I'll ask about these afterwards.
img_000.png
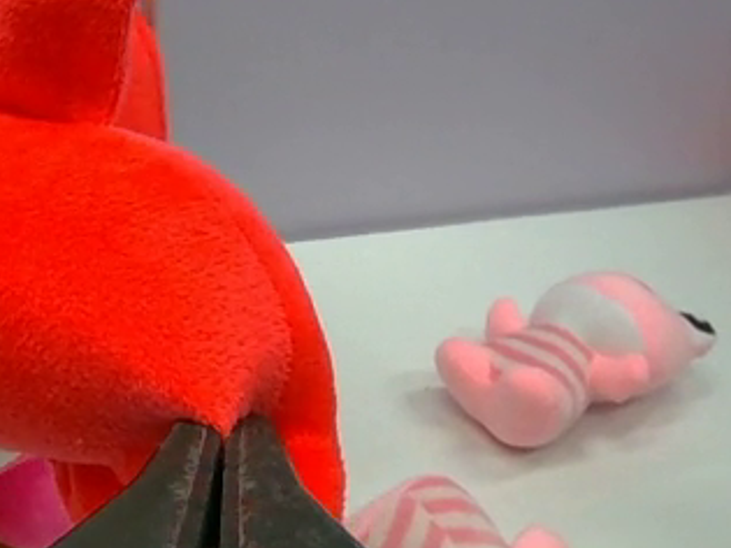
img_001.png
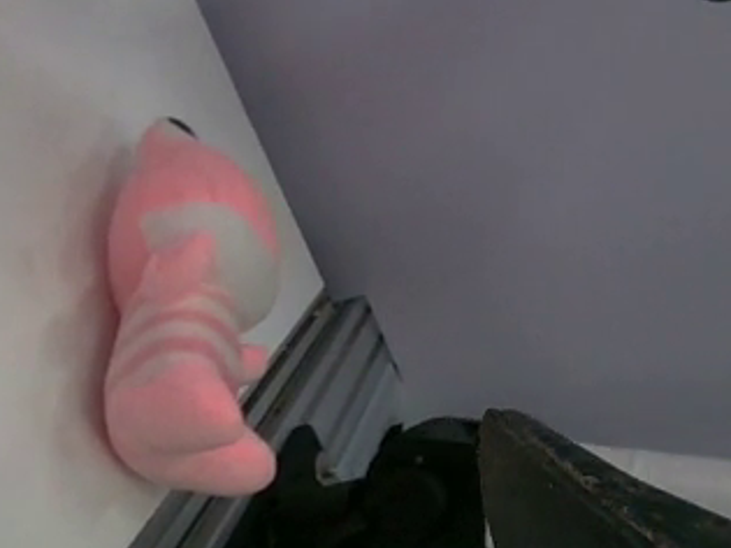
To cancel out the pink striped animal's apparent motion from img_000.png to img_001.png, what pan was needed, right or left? left
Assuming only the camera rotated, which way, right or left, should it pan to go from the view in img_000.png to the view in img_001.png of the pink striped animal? right
